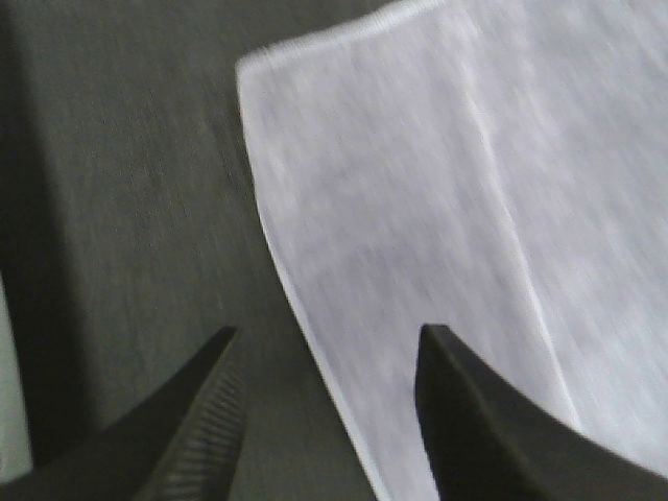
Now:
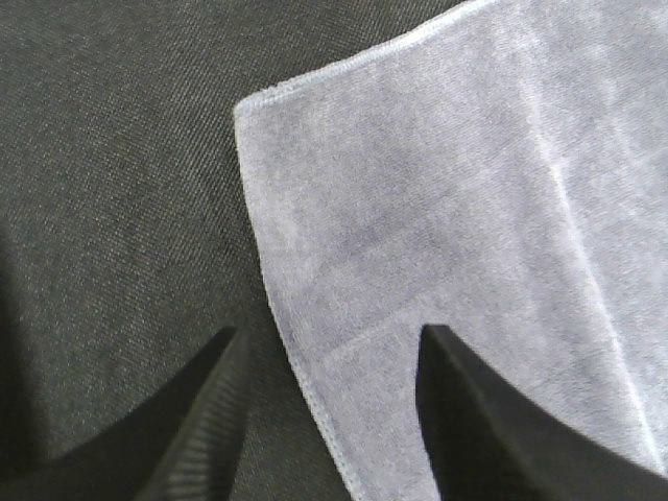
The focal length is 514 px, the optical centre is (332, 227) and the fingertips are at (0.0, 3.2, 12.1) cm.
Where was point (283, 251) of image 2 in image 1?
[274, 186]
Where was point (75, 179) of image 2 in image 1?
[110, 125]
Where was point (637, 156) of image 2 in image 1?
[550, 125]
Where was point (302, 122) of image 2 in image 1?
[290, 82]
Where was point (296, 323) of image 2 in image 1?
[284, 245]
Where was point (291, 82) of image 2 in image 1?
[281, 47]
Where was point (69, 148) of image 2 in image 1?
[106, 100]
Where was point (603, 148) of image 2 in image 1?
[523, 118]
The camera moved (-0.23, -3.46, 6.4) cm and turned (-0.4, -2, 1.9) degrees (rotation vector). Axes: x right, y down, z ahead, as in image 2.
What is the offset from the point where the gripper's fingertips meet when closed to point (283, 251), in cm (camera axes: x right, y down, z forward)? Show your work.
Match in image 1: (274, 186)
Lens distortion: small
Corrected for the turn = (274, 186) rotated by (0.4, 2, -1.9) degrees = (291, 184)
Shift in y = 184 − 251 = -67 px
Pixels from centre = 184 − 227 = -43 px
Depth = (focal length × move down − pixels from centre × move ahead) / shift = (514 × (-3.46) − (-43) × 6.4) / (-67) = (-1778.44 − (-275.2)) / (-67) = -1503.24 / (-67) = 22.4 cm
Right of the camera = (x − centre x) × depth / focal length = (283 − 332) × 22.4 / 514 = -2.1 cm
Down from the camera = (y − centre y) × depth / focal length = (251 − 227) × 22.4 / 514 = 1.0 cm
Offset = (right, down, depth) − fingertips = (-2.1, 1.0, 22.4) − (0.0, 3.2, 12.1) = (-2.1, -2.2, 10.3) cm
Between the fingers? no
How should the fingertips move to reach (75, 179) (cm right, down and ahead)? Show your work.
Match in image 1: (110, 125)
Lens distortion: small
Corrected for the turn = (110, 125) rotated by (0.4, 2, -1.9) degrees = (127, 130)
Shift in x = 127 − 75 = 52 px
Pixels from centre = 127 − 332 = -205 px
Depth = (focal length × move right − pixels from centre × move ahead) / shift = (514 × (-0.23) − (-205) × 6.4) / 52 = (-118.22 − (-1312)) / 52 = 1193.78 / 52 = 23.0 cm
Right of the camera ≈ -11.3 cm
Down from the camera ≈ -2.1 cm
Offset = (right, down, depth) − fingertips = (-11.3, -2.1, 23.0) − (0.0, 3.2, 12.1) = (-11.3, -5.3, 10.9) cm
Between the fingers? no
